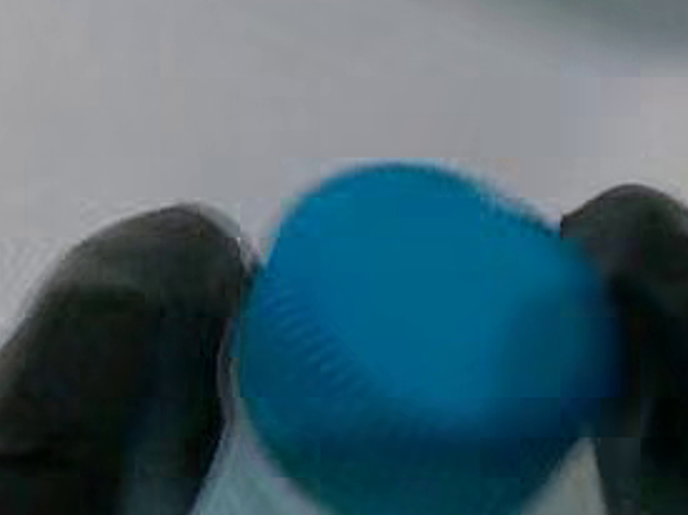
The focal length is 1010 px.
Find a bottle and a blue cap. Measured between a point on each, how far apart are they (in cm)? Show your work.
Bottle: at (351, 503), depth ~ 8.3 cm
Blue cap: at (424, 366), depth ~ 7.8 cm
Offset across the image ~ 1.3 cm
Depth offset = 8.3 - 7.8 = 0.5 cm
Distance = sqrt(offset across the image**2 + depth offset**2) = sqrt(1.3**2 + 0.5**2) = 1.4 cm
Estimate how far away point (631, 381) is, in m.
0.08
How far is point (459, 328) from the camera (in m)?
0.08
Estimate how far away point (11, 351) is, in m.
0.07
